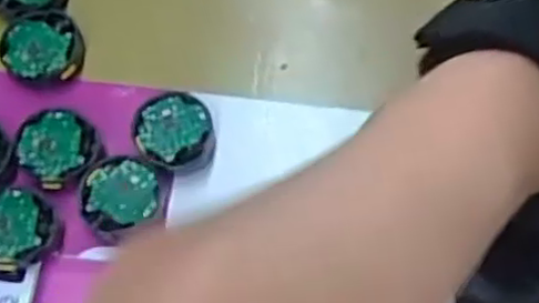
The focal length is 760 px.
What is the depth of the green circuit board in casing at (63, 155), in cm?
28.4
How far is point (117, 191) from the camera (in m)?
0.273
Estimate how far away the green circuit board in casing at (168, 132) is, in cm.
28.7
